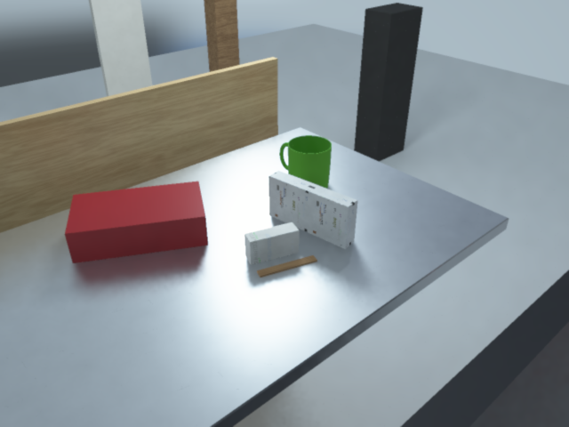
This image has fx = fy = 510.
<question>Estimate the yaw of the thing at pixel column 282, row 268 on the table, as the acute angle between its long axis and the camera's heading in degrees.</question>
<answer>66</answer>
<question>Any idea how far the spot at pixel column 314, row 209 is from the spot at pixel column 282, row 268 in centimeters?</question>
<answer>13</answer>
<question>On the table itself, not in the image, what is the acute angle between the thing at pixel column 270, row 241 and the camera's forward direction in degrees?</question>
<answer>67</answer>
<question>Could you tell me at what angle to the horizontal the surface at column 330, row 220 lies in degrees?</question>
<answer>90</answer>
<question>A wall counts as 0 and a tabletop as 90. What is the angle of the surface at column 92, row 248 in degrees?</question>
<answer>0</answer>
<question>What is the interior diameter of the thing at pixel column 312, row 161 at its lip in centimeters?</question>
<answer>9</answer>
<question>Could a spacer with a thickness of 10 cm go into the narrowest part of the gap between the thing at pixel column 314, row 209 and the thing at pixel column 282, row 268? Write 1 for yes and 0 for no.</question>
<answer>0</answer>
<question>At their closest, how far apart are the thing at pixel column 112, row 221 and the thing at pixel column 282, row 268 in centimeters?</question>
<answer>12</answer>
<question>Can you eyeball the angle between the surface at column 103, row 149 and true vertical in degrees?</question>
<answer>0</answer>
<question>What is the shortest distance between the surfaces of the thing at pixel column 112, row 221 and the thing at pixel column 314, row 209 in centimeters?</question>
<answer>13</answer>
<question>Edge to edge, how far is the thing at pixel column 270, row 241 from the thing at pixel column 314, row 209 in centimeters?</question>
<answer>5</answer>
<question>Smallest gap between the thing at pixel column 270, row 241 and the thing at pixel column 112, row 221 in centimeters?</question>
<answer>8</answer>
